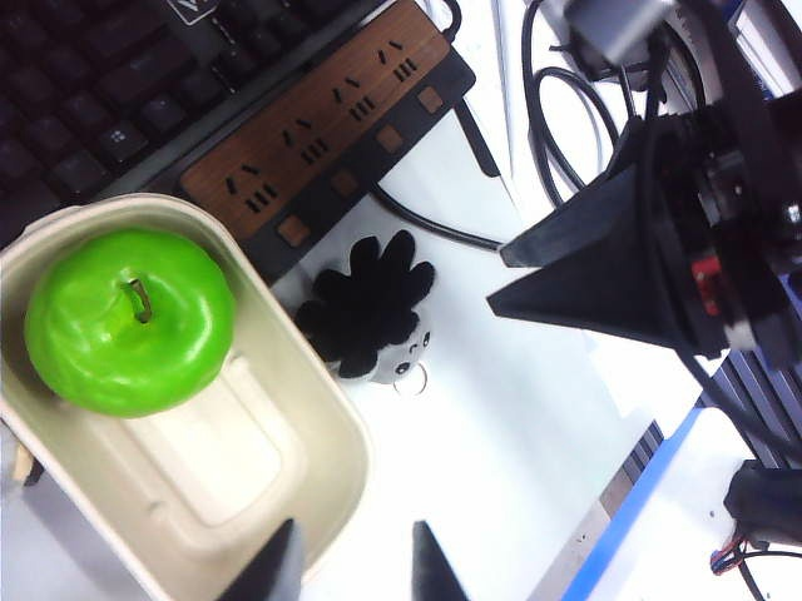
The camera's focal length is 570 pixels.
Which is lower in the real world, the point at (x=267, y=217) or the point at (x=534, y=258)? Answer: point at (x=267, y=217)
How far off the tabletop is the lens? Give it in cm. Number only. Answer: 31.2
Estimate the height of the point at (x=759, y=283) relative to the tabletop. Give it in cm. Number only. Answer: 22.0
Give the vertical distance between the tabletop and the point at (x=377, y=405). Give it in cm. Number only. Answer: 0.0
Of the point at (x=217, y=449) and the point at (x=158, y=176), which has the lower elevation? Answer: point at (x=217, y=449)
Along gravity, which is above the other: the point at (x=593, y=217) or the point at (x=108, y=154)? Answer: point at (x=593, y=217)
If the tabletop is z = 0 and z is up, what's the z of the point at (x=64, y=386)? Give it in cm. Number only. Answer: 5.6
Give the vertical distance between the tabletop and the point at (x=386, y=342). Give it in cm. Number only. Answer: 6.0
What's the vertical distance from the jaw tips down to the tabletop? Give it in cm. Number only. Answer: 22.0
